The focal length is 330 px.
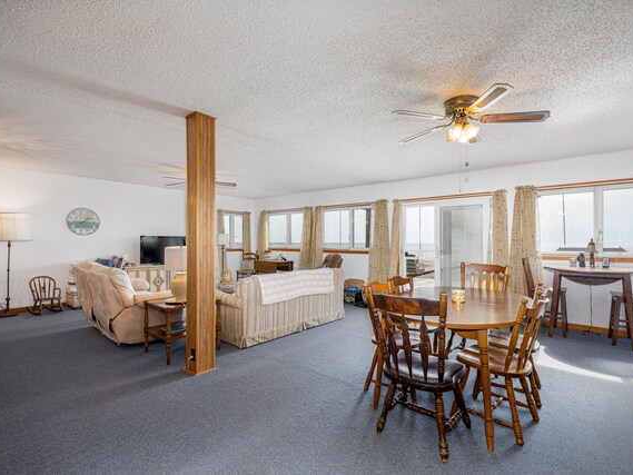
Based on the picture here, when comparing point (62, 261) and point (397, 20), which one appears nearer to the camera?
point (397, 20)

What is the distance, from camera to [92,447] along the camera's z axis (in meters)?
2.06

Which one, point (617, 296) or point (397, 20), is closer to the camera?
point (397, 20)

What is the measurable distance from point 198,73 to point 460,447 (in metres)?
3.14

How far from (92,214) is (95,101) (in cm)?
443

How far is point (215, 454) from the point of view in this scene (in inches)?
77.7

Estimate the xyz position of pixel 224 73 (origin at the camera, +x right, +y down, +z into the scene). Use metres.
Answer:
(-0.69, -1.24, 2.48)

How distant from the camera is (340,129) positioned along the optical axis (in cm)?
365

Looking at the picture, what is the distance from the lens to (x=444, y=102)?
9.27 ft

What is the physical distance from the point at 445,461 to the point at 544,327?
3956mm

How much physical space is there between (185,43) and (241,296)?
2612 mm

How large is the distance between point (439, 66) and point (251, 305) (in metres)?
3.09

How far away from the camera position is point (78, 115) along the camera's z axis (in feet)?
10.8

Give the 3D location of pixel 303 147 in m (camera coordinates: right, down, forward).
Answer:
(-0.17, -1.20, 4.34)

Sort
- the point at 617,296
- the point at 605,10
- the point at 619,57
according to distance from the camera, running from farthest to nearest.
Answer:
the point at 617,296
the point at 619,57
the point at 605,10

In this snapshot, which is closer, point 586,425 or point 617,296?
point 586,425

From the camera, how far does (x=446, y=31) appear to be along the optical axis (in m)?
1.91

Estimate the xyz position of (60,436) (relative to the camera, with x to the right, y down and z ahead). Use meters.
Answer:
(-1.66, 1.30, 2.17)

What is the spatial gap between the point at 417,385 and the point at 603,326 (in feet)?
13.9

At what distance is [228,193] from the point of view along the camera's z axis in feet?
28.0

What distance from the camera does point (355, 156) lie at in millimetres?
4761

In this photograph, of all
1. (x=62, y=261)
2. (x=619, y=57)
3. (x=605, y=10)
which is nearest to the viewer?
(x=605, y=10)

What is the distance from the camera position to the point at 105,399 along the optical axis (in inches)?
104
